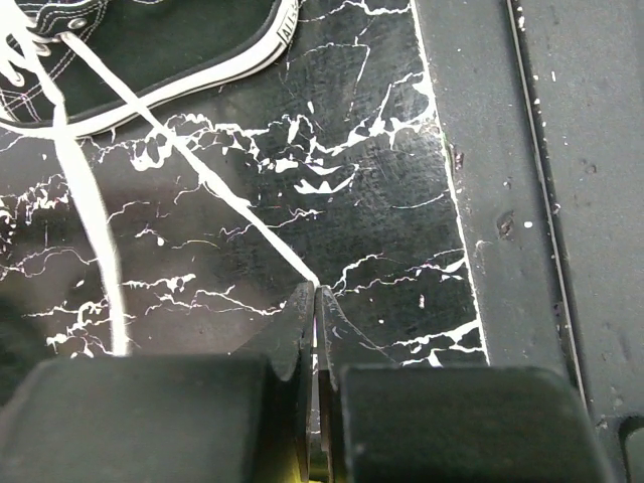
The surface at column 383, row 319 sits 9 inches from the camera.
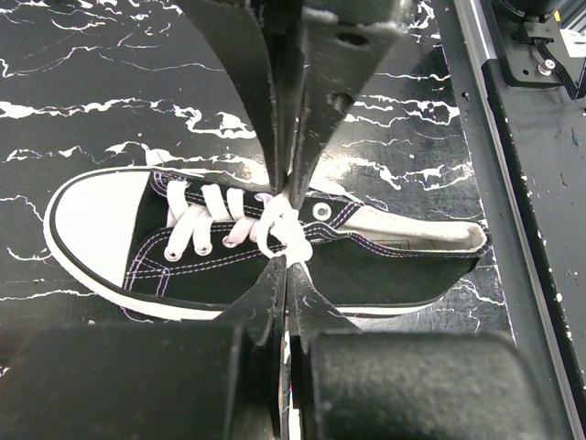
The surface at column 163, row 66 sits 11 inches from the camera.
